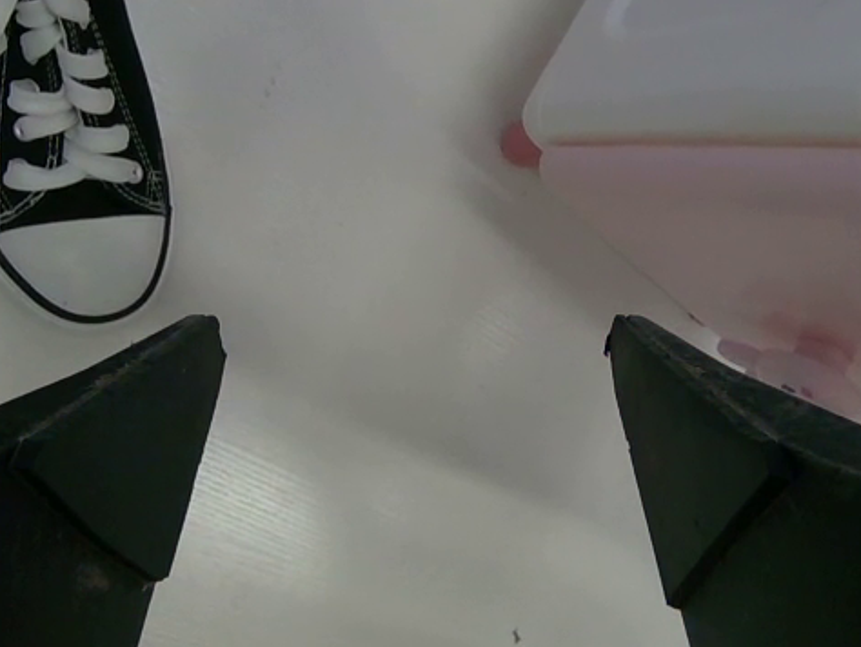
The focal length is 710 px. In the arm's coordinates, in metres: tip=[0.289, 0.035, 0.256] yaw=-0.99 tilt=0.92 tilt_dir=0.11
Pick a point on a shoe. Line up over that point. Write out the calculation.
Shoe: at (44, 129)
Spot straight below the gripper: (181, 241)
Gap right in the image ≈ -0.061 m
Gap up in the image ≈ 0.052 m
Image right, in the arm's axes = (cos(yaw), sin(yaw)) = (cos(-0.99), sin(-0.99)) = (0.549, -0.836)
Image up, in the arm's axes = (-sin(yaw), cos(yaw)) = (0.836, 0.549)
Move = gap right × image right + gap up × image up = -0.061 × (0.549, -0.836) + 0.052 × (0.836, 0.549) = (0.010, 0.080) m
Goal = tip + move = (0.289, 0.035) + (0.010, 0.080) = (0.299, 0.115) m
Length of the move = √(0.010² + 0.080²) = 0.081 m
Lined up already (within 0.02 m)? 0.081 ≥ 0.02, so no
